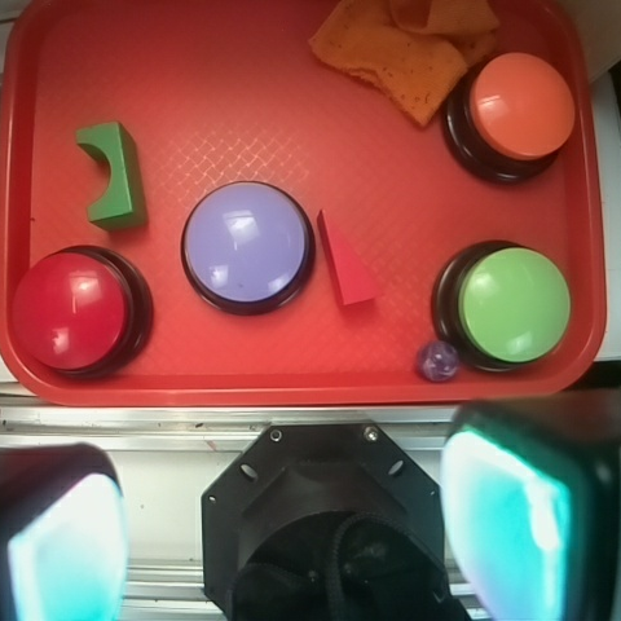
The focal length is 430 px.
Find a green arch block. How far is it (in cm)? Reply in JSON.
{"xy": [114, 175], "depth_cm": 25.8}
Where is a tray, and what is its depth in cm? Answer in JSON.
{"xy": [232, 92], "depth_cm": 28.6}
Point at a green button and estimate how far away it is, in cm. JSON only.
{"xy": [515, 303], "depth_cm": 24.9}
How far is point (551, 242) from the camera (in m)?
0.288
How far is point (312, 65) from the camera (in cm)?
28.8
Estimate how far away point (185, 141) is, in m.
0.284
